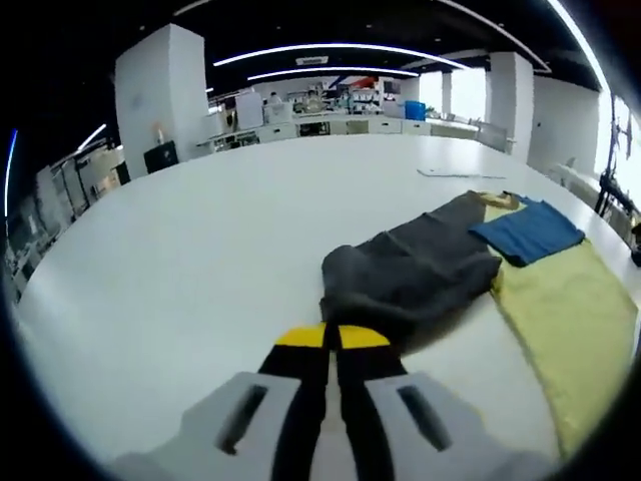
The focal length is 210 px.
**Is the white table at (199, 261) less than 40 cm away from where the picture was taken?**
yes

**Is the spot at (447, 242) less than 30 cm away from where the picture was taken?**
yes

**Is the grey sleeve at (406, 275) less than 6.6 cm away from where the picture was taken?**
no

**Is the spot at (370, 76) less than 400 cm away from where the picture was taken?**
no

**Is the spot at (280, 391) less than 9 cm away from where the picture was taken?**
yes

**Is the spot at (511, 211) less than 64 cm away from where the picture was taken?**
yes

